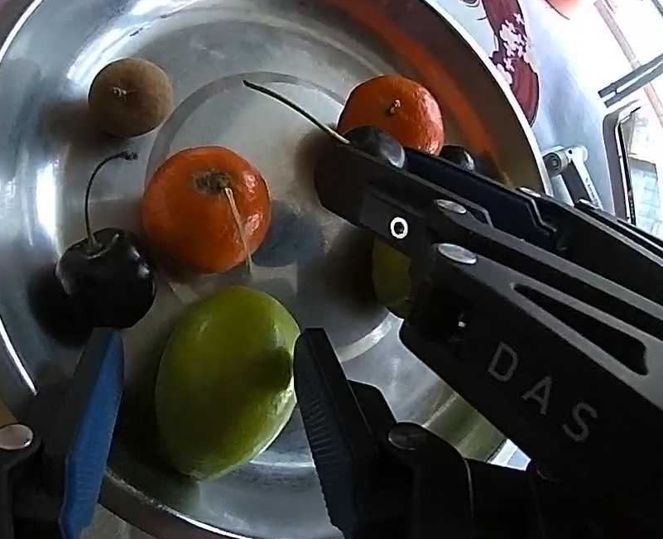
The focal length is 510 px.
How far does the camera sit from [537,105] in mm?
295

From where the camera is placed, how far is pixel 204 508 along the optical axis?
0.120 meters

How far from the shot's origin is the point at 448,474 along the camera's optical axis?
7.4 centimetres

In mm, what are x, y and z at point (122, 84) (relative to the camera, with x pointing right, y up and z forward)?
(-61, 56, 135)

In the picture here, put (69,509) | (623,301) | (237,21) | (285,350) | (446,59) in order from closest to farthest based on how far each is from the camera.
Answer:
(69,509)
(623,301)
(285,350)
(237,21)
(446,59)

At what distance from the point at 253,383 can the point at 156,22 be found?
13.6 centimetres

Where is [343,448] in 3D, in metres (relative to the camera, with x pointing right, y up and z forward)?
(0.003, -0.031, 0.085)

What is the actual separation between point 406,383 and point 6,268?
0.480 ft

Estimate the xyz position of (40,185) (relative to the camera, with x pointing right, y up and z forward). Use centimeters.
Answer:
(-8.5, 2.4, 13.0)

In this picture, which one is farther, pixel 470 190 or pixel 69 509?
pixel 470 190

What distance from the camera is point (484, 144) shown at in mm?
233

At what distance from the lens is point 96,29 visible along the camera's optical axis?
144 mm

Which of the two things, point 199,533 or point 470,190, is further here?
point 470,190

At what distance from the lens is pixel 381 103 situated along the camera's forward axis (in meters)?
0.175

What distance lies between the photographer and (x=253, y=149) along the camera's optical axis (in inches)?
7.14

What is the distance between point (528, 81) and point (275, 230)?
8.52 inches

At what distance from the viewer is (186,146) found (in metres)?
0.167

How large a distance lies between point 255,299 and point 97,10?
110mm

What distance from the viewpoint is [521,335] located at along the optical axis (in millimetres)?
70

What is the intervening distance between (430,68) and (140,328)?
0.177 metres

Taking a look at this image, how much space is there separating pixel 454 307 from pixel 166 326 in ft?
0.320

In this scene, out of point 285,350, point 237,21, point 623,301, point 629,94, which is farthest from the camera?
point 629,94

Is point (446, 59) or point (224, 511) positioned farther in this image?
point (446, 59)
